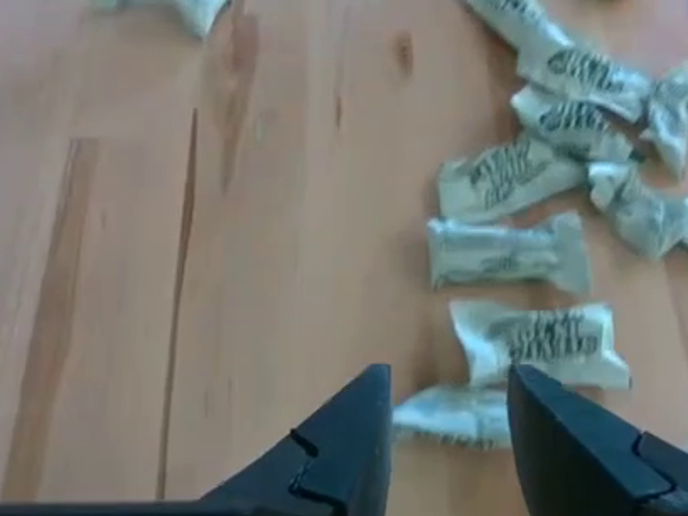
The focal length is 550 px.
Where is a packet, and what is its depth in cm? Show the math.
Location: (557, 339)
Opposite edges: (461, 342), (613, 346)
Span in the image = sqrt((613 - 461)^2 + (346 - 342)^2) = 152 px
Physical span: about 5.1 cm
Depth = focal length * physical span / span in the image = 550 * 5.1 / 152 = 18.5 cm
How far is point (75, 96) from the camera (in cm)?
21.0
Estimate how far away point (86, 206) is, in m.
0.193
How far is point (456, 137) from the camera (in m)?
0.217
